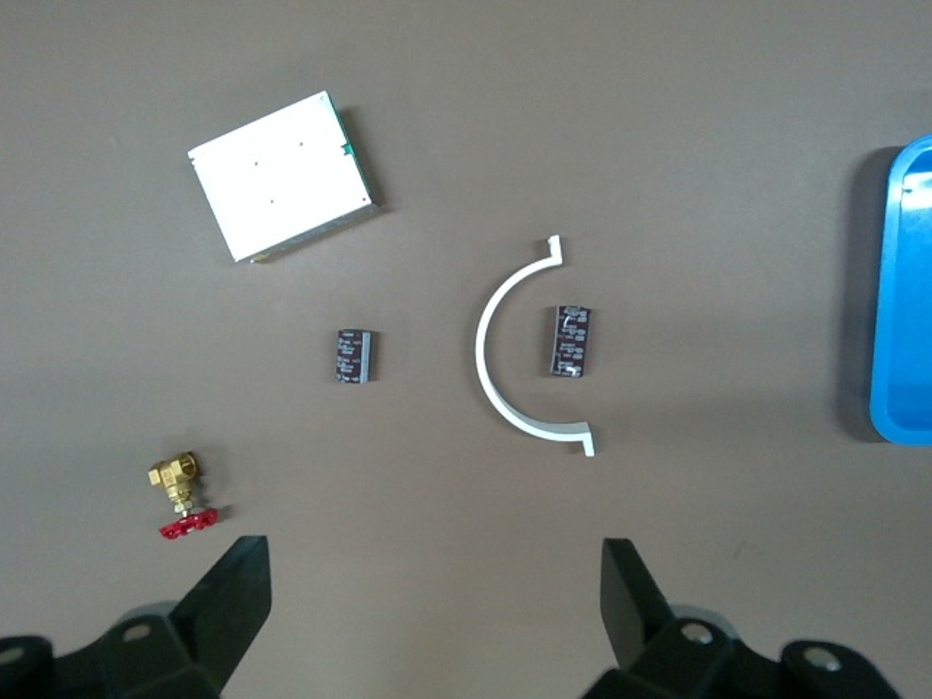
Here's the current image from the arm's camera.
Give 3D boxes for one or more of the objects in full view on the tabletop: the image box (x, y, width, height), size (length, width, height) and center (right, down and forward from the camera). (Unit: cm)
- brass valve: [149, 453, 49, 64], [5.5, 3.7, 2.5], [-27.9, 12.8, 54.0] cm

